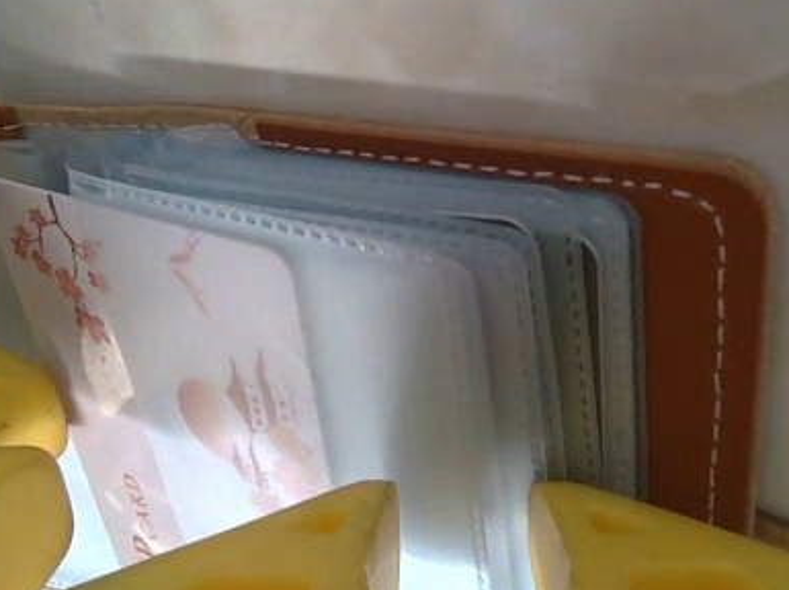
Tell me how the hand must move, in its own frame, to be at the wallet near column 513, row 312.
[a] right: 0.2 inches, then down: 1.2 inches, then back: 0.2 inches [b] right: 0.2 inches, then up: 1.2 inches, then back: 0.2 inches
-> b
